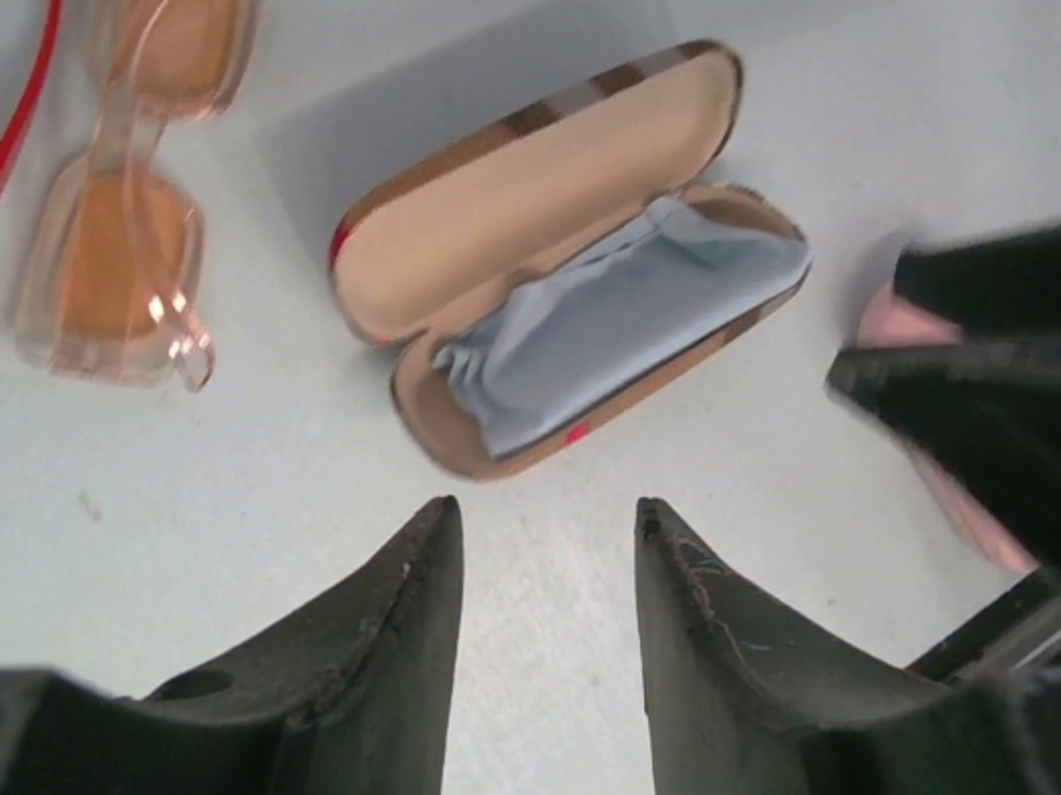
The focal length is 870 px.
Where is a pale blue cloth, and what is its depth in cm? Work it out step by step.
Position in the image: (590, 325)
Endpoints: (461, 405), (746, 229)
Apparent size = √((746 − 461)² + (405 − 229)²) = 335 px
Real size ≈ 12.3 cm
Depth = focal length × real size ÷ apparent size = 870 × 12.3 ÷ 335 = 31.9 cm
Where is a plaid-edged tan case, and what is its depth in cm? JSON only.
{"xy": [484, 218], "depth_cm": 27.8}
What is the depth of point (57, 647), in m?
0.269
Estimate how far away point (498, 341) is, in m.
0.293
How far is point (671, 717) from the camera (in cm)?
9.6
